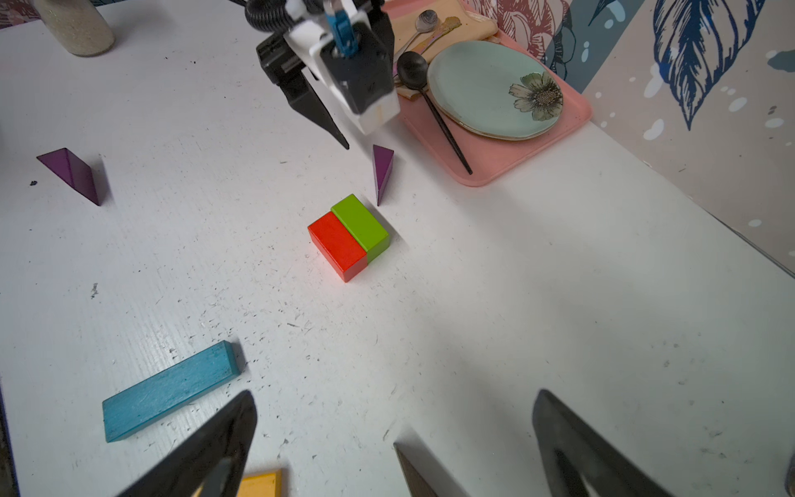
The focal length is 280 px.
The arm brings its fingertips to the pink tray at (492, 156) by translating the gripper 12.7 cm to the right, 2.2 cm up and 32.1 cm forward.
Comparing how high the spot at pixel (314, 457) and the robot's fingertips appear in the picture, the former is lower.
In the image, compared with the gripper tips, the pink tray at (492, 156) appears higher.
